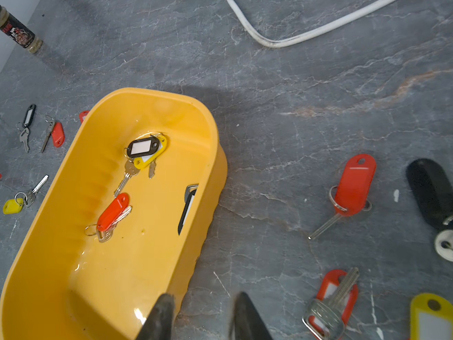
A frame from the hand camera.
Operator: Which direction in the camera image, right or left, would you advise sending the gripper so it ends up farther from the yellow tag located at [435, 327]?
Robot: left
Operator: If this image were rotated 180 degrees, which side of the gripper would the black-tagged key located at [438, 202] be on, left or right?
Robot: left
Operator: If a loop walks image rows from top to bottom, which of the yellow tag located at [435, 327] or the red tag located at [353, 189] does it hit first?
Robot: the red tag
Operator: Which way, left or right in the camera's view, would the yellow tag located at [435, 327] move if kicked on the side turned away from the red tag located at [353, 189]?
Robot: left
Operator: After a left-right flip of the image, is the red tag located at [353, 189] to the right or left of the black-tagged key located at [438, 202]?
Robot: right
